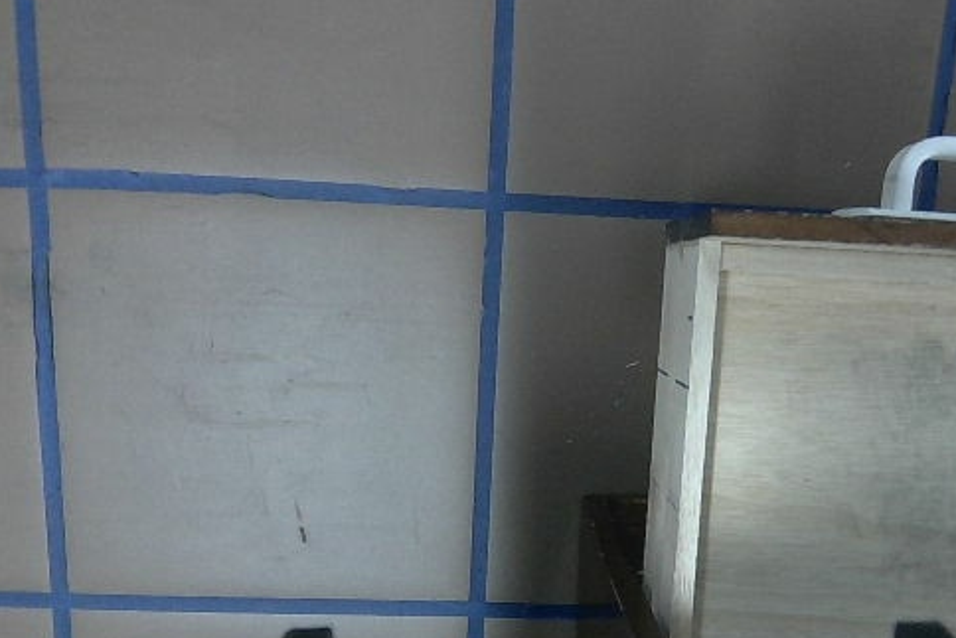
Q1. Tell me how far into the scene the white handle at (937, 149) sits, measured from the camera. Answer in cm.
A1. Close to 35.6 centimetres.

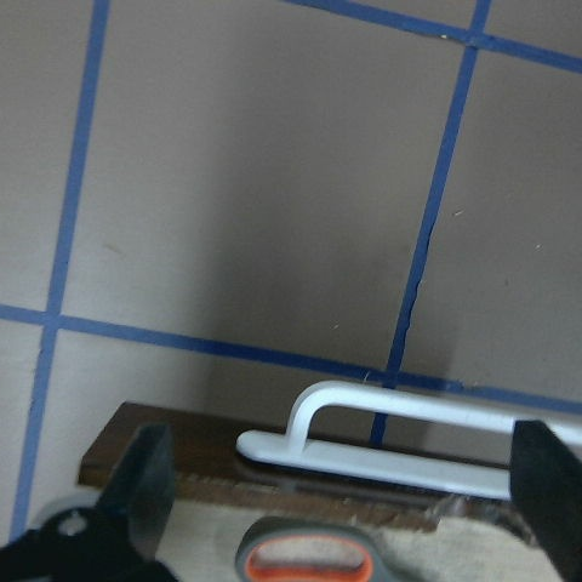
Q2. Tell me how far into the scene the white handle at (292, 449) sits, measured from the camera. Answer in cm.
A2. Close to 24.3 centimetres.

